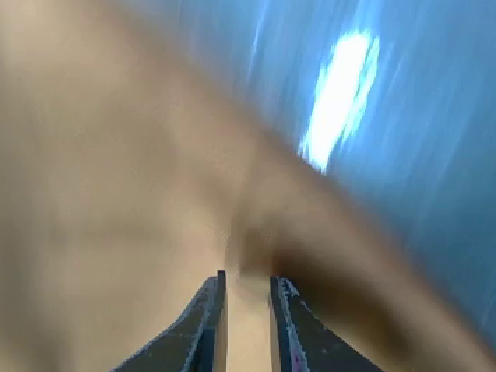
**Question:** How far in front of the end effector tip, along its axis, is the cloth at [85, 178] (inches)?
**Answer:** ~1.7 in

**Question:** Is the cloth at [85, 178] within 1 in of the gripper's line of approach?
**Answer:** nope

